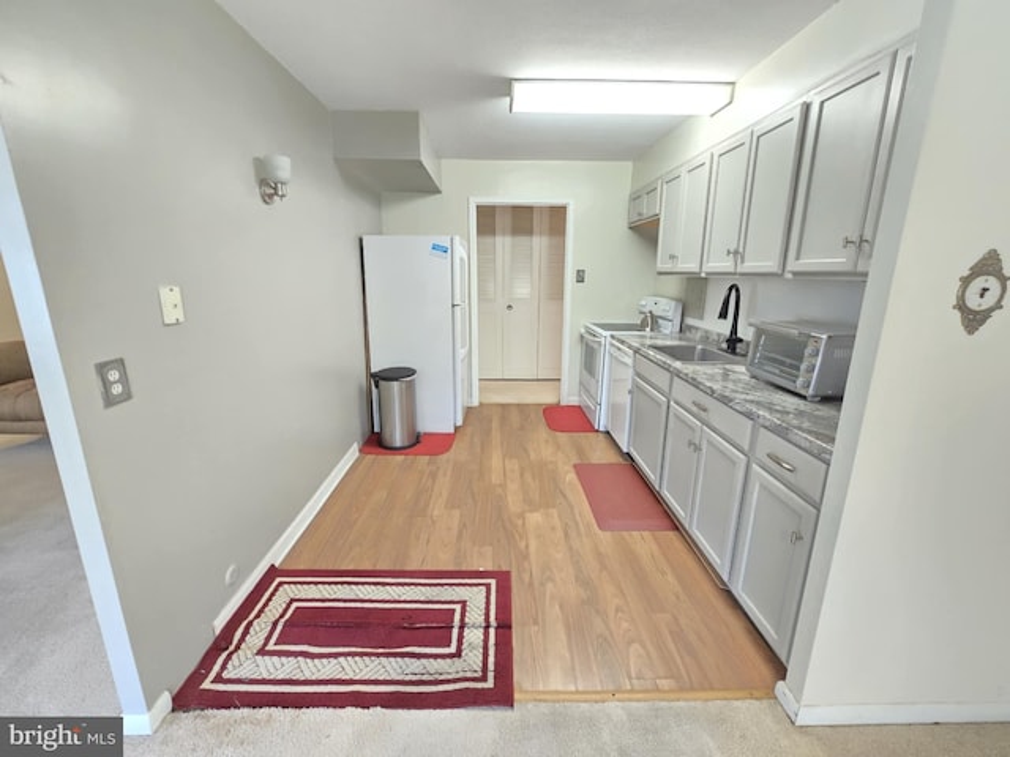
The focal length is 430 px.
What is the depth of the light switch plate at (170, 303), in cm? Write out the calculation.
Edges: (169, 285), (175, 325)
Actual size: about 13.3 cm
Size in pixels = sqrt((175 - 169)^2 + (325 - 285)^2) = 40 px
Depth = focal length * actual size / size in pixels = 430 * 13.3 / 40 = 143.0 cm
